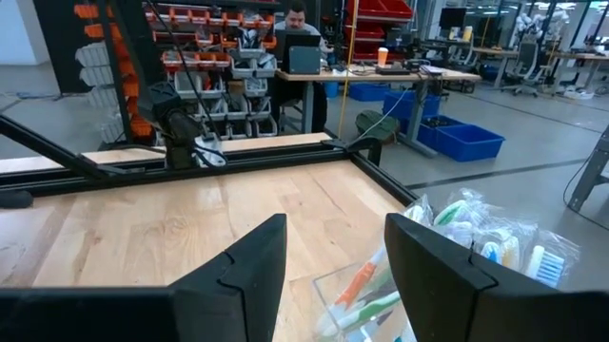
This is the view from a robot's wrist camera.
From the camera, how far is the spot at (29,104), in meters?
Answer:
About 3.39 m.
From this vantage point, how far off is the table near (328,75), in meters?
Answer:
About 2.20 m.
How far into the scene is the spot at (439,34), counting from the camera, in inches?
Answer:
About 188 in.
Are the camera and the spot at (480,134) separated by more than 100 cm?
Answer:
Yep.
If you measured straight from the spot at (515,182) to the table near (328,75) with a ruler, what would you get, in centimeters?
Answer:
About 175 cm.
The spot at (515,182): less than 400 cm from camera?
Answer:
Yep.
